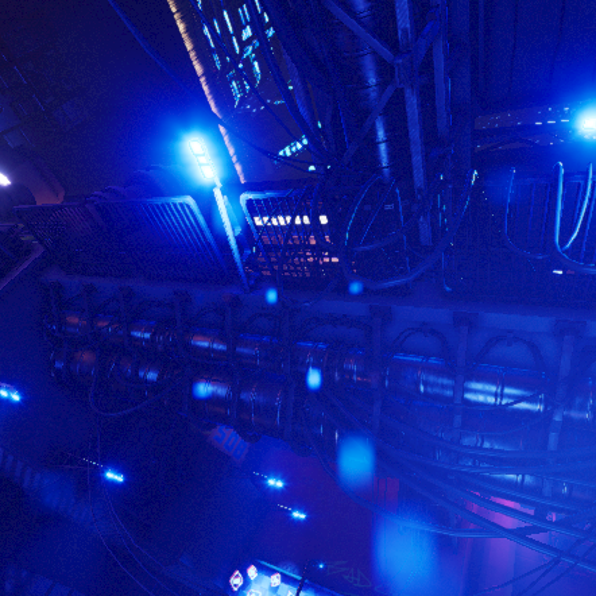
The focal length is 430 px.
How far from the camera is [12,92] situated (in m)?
74.7

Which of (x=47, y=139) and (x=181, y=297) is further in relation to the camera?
(x=47, y=139)

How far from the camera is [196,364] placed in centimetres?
1127

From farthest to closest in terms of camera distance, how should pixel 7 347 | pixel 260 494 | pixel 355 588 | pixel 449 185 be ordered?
pixel 260 494 > pixel 355 588 > pixel 7 347 > pixel 449 185

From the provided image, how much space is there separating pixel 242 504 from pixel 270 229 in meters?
30.8

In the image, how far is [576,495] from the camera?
7.06 metres

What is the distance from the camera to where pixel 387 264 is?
10.1 m

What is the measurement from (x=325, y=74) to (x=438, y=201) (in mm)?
2751

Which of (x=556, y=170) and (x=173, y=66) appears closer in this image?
(x=556, y=170)

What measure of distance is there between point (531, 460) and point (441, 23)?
26.3 feet

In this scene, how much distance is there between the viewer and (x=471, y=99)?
1131cm

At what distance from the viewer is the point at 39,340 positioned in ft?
43.9

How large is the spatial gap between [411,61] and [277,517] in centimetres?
2590

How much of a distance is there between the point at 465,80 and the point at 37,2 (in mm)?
83408

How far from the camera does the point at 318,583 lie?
22542 millimetres

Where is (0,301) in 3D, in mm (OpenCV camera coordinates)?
(-8599, 158, 12334)

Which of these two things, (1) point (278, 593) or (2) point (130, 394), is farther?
(1) point (278, 593)

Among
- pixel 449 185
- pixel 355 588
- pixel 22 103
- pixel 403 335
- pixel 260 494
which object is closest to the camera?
pixel 449 185

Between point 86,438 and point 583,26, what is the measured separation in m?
18.2

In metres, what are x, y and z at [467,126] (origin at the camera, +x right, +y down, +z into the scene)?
(4.37, -4.37, 11.66)

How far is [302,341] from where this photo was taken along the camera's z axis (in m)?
9.55

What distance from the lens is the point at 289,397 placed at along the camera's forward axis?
31.0 feet

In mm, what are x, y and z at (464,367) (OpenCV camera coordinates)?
(2822, 1217, 7304)
